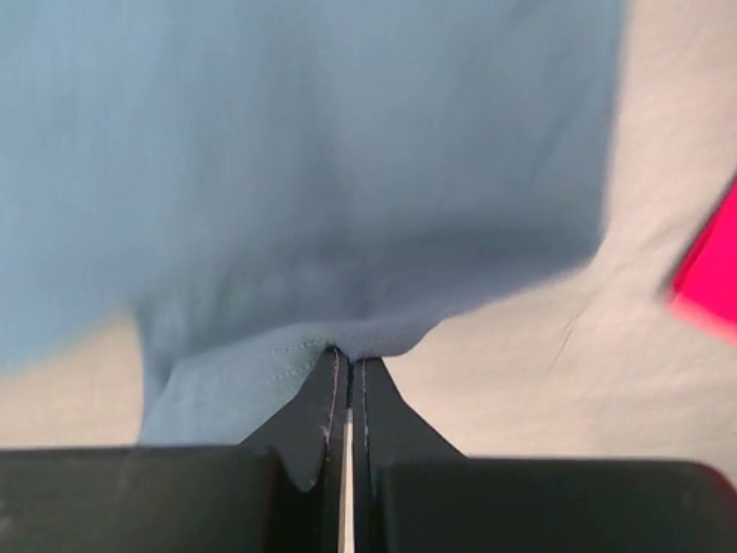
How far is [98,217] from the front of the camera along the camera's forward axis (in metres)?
0.30

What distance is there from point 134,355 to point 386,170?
0.540 feet

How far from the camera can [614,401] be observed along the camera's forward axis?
271 mm

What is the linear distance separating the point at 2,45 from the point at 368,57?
186 mm

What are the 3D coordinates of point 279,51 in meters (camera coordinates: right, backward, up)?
(-0.041, -0.272, 0.103)

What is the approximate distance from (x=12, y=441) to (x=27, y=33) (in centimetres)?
22.1

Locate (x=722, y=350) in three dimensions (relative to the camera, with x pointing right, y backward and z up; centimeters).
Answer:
(15.8, -26.0, -3.3)

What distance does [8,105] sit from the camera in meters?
0.30

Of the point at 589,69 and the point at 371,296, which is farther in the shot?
the point at 371,296

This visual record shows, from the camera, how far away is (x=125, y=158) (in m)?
0.29

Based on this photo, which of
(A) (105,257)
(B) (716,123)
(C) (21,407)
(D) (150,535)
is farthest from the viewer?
(C) (21,407)

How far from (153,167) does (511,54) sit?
176 mm

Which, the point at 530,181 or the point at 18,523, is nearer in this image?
the point at 18,523

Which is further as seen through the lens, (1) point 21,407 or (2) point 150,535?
(1) point 21,407

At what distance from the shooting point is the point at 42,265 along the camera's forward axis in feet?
1.01

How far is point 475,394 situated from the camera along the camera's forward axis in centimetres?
28.2

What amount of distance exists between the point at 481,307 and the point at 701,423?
113 mm

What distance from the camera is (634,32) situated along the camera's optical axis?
24.7 centimetres

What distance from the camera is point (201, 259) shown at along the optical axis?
11.56 inches

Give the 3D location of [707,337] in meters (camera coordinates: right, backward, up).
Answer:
(0.151, -0.260, -0.027)

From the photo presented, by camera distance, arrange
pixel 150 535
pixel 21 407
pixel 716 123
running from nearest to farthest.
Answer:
pixel 150 535, pixel 716 123, pixel 21 407

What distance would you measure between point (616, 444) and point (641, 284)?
76 mm

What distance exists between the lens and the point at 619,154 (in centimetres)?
25.5
